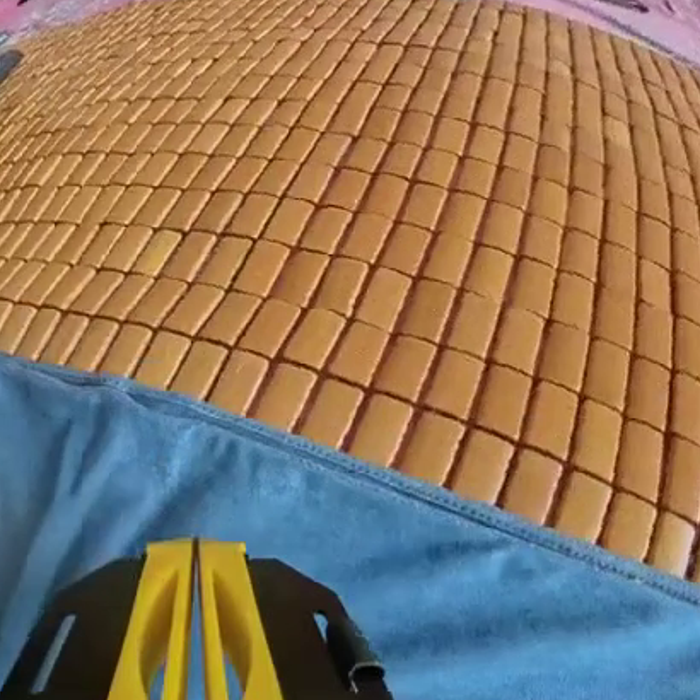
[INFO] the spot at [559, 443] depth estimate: 208mm.
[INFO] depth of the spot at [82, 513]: 184mm.
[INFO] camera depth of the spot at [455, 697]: 145mm.
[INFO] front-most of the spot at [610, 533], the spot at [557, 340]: The spot at [610, 533].
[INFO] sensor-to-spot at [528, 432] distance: 211mm.
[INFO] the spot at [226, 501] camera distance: 187mm.
